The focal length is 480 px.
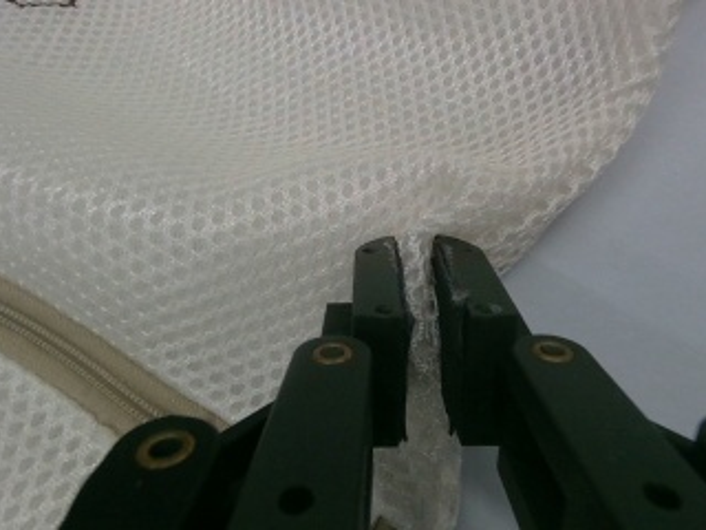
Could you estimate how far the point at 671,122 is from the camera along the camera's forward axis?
0.14 m

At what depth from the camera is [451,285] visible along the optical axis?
0.08 metres

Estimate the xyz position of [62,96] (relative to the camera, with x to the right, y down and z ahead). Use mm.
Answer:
(-93, -55, 161)

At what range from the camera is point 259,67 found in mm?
161

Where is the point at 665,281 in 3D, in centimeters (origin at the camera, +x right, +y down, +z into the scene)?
(8.2, 0.4, 11.9)

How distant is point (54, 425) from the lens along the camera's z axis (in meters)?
0.10

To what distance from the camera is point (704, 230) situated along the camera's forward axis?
0.399ft

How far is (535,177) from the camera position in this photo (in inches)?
4.06

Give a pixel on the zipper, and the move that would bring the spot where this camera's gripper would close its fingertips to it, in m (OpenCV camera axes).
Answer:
(20, 321), offset (-0.094, 0.007, 0.005)

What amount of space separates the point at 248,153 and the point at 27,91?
0.278ft

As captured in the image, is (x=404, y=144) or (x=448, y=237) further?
(x=404, y=144)

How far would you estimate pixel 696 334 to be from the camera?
11.2 cm

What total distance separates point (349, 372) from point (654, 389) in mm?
88

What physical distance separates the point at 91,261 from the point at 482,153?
96mm

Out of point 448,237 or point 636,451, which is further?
point 448,237

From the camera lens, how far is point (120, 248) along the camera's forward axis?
10.7 centimetres

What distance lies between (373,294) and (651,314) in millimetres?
82

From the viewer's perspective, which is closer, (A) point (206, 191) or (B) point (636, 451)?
(B) point (636, 451)
